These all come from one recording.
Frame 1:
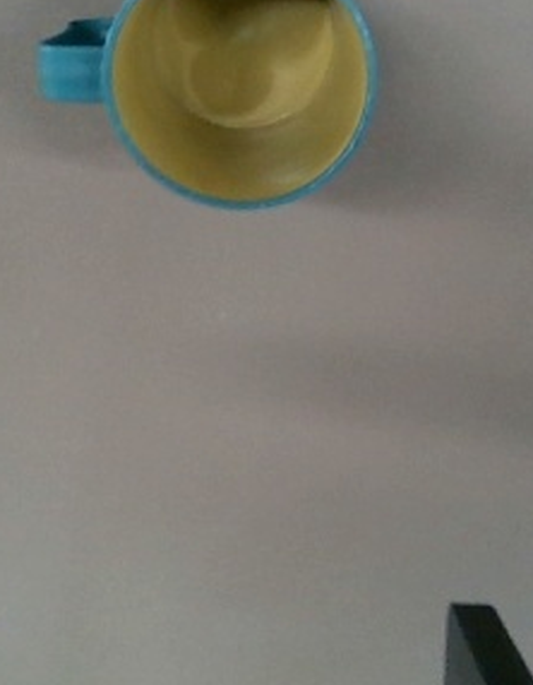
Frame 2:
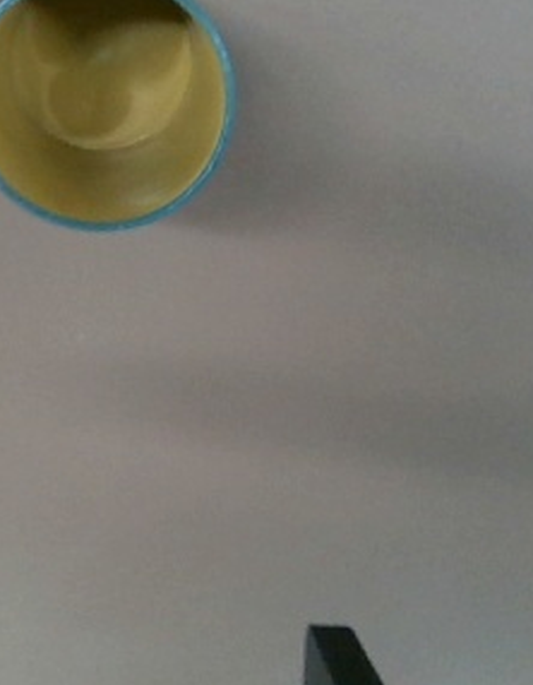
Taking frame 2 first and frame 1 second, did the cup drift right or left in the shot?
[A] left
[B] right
B

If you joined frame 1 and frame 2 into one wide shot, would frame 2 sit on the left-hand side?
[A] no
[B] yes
A

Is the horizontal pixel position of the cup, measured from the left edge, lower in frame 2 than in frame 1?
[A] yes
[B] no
A

